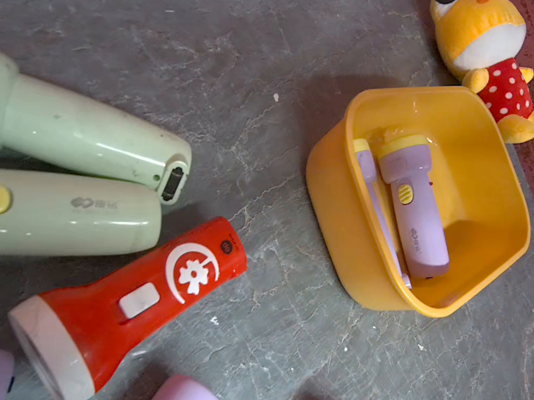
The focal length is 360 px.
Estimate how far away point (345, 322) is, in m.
0.288
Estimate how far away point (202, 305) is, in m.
0.225
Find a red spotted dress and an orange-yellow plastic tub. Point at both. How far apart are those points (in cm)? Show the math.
Red spotted dress: pixel (507, 92), depth ≈ 44.4 cm
Orange-yellow plastic tub: pixel (482, 202), depth ≈ 40.2 cm
Difference across the image ≈ 14.4 cm
Depth difference = 44.4 − 40.2 = 4.2 cm
Total distance = √(difference across the image² + depth difference²) = √(14.4² + 4.2²) = 15.0 cm
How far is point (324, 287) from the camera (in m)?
0.284
